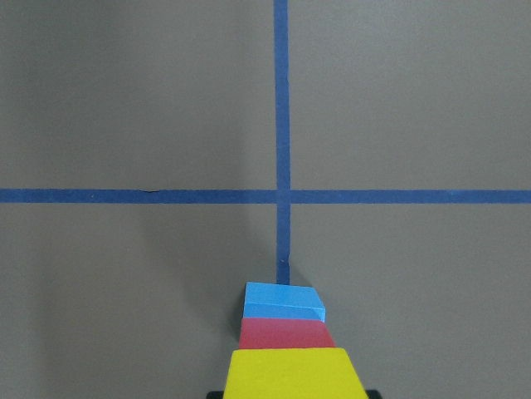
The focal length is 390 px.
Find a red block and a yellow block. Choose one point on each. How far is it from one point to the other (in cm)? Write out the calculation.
Red block: pixel (260, 332), depth ≈ 21.2 cm
Yellow block: pixel (314, 373), depth ≈ 14.8 cm
Gap in the image plane ≈ 2.2 cm
Depth gap = 21.2 − 14.8 = 6.4 cm
Distance = √(gap in the image plane² + depth gap²) = √(2.2² + 6.4²) = 6.8 cm
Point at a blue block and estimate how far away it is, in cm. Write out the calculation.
Position in the image: (270, 301)
Opposite edges: (245, 299), (322, 303)
Span in pixels = √((322 − 245)² + (303 − 299)²) = 77 px
Physical span ≈ 4.9 cm
Depth = focal length × physical span ÷ span in pixels = 390 × 4.9 ÷ 77 = 24.8 cm
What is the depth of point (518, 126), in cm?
28.4
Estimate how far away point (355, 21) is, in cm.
27.7
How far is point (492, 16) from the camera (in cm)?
27.9
